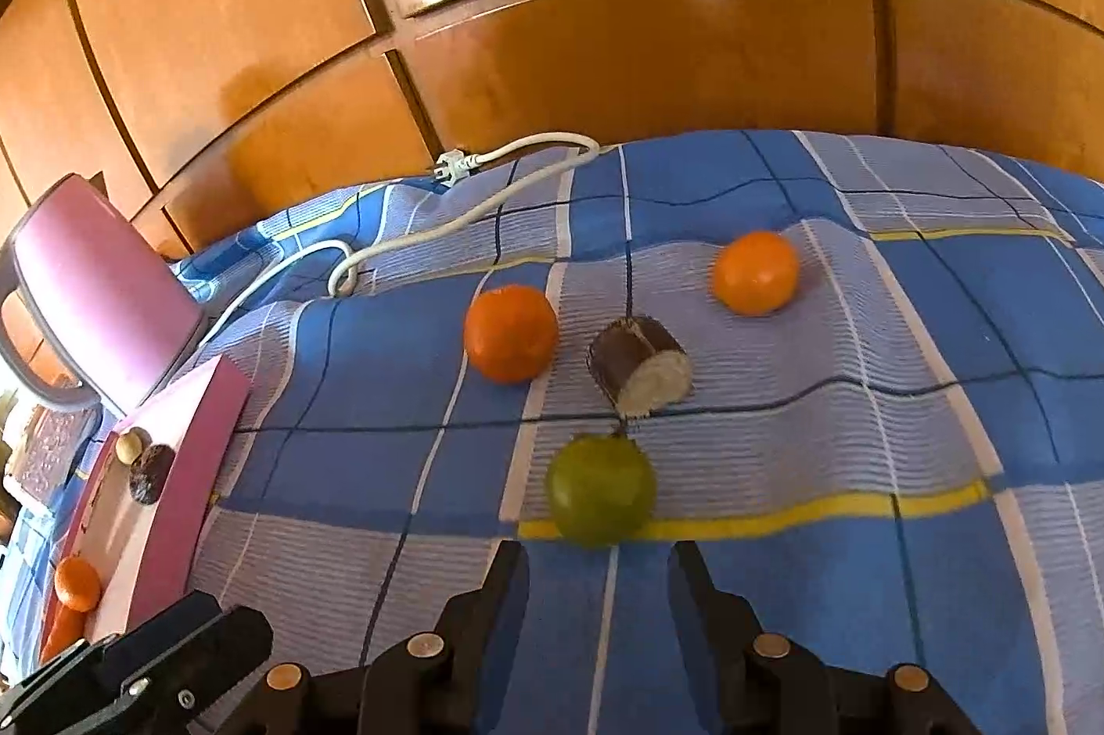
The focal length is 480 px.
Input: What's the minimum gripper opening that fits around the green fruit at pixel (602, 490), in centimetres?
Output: Best guess: 3 centimetres.
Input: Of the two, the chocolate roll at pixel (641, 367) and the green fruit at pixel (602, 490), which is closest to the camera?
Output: The green fruit is the nearer one.
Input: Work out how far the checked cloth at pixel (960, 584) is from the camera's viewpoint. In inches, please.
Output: It's 4 inches away.
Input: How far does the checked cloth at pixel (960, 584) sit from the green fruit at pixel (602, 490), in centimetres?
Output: About 11 centimetres, straight-line.
